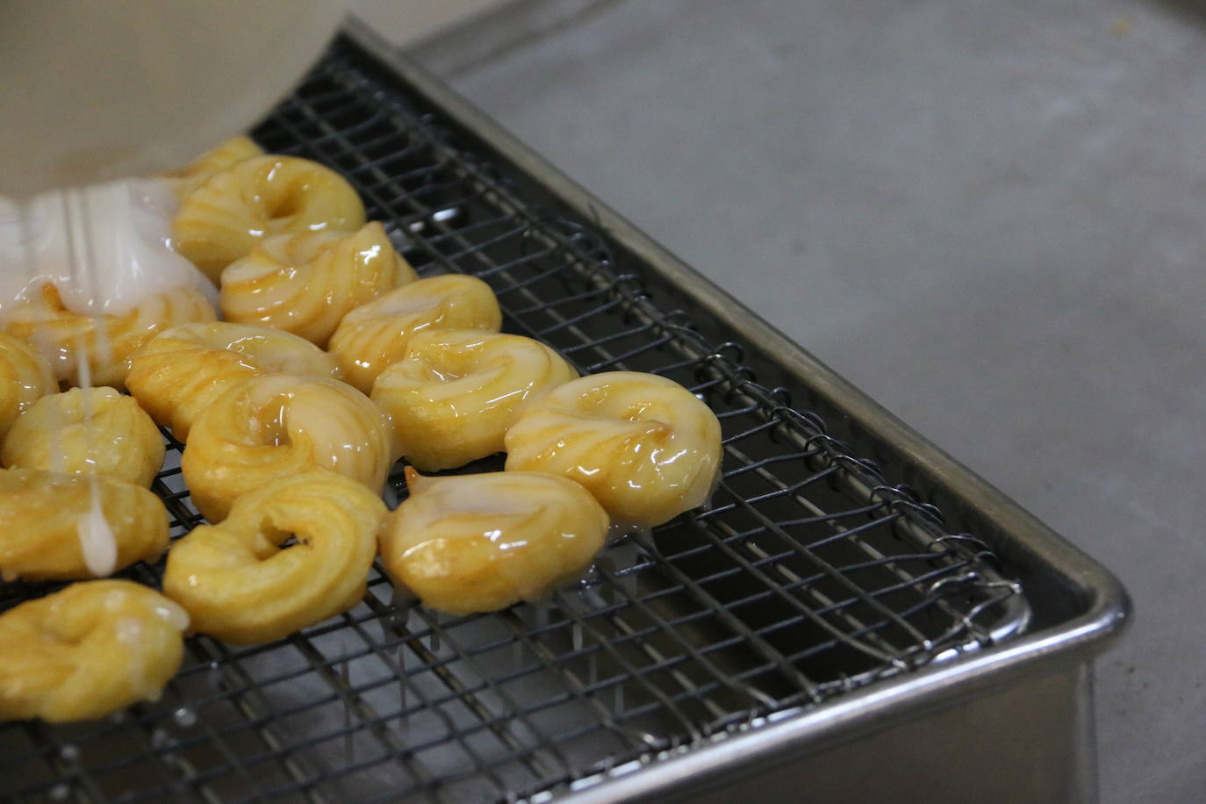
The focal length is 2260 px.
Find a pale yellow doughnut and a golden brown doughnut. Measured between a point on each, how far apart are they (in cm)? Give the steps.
Pale yellow doughnut: pixel (491, 539), depth ≈ 69.6 cm
Golden brown doughnut: pixel (274, 575), depth ≈ 68.5 cm
Difference in the image plane ≈ 6.6 cm
Depth difference = 69.6 − 68.5 = 1.1 cm
Distance = √(difference in the image plane² + depth difference²) = √(6.6² + 1.1²) = 6.7 cm
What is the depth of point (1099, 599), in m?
0.692
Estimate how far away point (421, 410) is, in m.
0.762
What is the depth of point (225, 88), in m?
0.580
